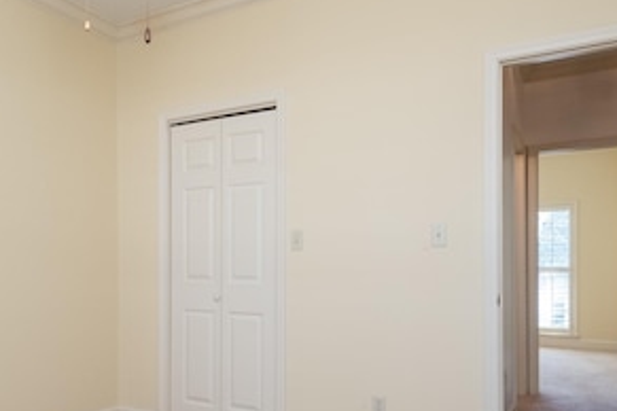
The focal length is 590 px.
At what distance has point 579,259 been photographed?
853cm

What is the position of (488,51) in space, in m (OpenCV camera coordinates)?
(0.83, -0.73, 3.18)

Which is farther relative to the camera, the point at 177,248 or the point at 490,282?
the point at 177,248

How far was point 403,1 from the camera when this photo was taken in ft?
11.1

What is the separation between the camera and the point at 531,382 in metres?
5.50

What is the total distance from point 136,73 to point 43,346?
6.48ft

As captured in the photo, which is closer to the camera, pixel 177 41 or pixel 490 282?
pixel 490 282

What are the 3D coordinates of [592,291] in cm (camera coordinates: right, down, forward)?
(358, 117, 839)

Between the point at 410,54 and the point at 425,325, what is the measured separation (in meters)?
1.42

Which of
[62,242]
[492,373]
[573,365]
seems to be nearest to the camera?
[492,373]

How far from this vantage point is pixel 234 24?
3.79m

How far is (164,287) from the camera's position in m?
3.87

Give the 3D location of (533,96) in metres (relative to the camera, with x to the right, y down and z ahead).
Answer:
(1.84, -0.89, 5.61)

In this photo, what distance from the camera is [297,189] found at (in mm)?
3521

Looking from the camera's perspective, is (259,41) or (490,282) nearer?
(490,282)

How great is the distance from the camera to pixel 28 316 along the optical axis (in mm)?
3251

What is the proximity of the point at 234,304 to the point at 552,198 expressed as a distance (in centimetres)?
629

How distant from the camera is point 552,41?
3063mm

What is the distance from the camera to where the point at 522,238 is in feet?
17.4

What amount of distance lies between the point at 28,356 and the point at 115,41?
7.51 feet

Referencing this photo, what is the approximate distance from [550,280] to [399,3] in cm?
632

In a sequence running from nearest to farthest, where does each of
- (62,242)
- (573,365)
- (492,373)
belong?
(492,373)
(62,242)
(573,365)

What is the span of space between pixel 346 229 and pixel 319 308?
47 centimetres
